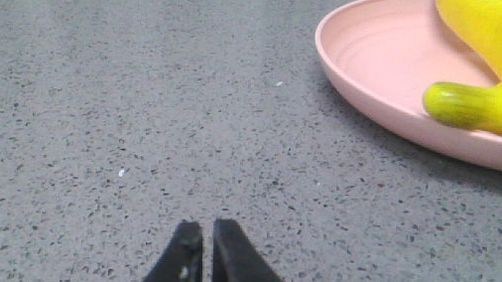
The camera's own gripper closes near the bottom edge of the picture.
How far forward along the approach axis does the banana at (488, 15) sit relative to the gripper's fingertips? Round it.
0.18 metres
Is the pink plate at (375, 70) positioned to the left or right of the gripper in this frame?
right
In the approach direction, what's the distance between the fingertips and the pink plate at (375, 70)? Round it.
0.19 metres
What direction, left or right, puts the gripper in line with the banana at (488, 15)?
right
